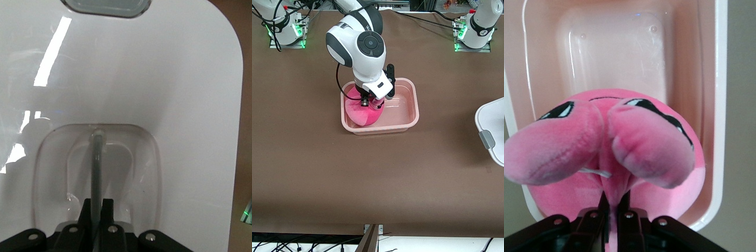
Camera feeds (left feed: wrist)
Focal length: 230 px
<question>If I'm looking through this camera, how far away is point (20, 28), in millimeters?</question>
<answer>157 millimeters.</answer>
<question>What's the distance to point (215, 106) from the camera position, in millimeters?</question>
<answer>198 millimeters.</answer>
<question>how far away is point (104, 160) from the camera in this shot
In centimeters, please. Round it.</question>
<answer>19 centimeters.</answer>
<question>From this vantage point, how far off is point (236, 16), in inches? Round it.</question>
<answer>20 inches.</answer>
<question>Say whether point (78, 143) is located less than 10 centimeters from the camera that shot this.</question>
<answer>No.</answer>
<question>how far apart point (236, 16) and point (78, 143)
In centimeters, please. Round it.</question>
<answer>49 centimeters.</answer>
